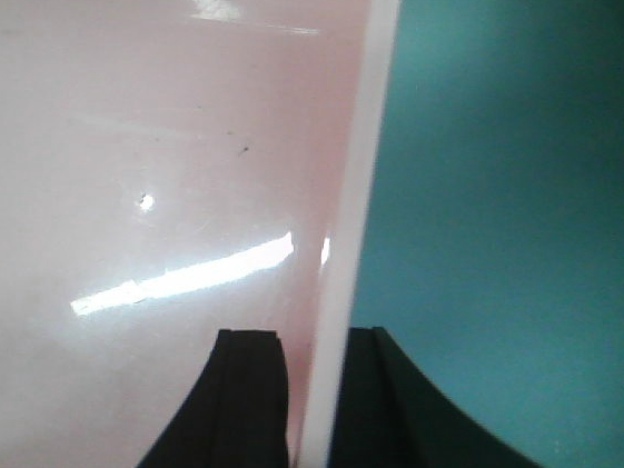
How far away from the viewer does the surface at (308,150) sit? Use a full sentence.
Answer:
Looking through the camera, the surface at (308,150) is about 0.184 meters away.
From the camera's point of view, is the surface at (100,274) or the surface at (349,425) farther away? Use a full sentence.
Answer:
Comparing the surface at (349,425) with the surface at (100,274), the object at greater depth is the surface at (100,274).
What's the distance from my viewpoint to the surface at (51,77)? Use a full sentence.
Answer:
The surface at (51,77) lies at roughly 0.187 meters from the camera.
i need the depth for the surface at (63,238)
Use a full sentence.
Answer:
The estimated depth of the surface at (63,238) from the camera is 0.184 meters.
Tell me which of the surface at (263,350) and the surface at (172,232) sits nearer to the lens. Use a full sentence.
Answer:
Between the surface at (263,350) and the surface at (172,232), the one closer to the camera is the surface at (263,350).
